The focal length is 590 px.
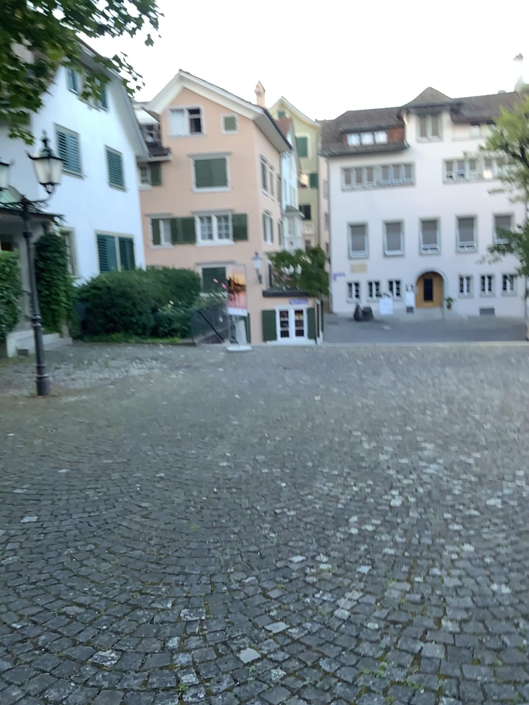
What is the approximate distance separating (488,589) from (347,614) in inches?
28.1

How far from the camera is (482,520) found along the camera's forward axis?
11.7 feet

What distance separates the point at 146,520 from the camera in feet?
12.2

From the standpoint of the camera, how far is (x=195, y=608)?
2.62 metres

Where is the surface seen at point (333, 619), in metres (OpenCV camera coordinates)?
(0.29, 1.15, 2.48)

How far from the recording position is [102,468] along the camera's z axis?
192 inches

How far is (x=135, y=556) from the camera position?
320 cm

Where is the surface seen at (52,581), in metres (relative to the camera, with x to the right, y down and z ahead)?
(-1.05, 1.17, 2.92)

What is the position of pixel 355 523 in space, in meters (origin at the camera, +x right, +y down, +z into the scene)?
(0.56, 1.08, 3.56)

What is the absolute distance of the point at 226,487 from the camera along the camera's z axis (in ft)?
14.2

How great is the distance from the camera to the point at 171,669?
2.20 m

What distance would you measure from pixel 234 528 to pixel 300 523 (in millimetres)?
404

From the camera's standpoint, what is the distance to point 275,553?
3.18m

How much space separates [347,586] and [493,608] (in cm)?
64

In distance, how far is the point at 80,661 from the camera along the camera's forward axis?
226 centimetres
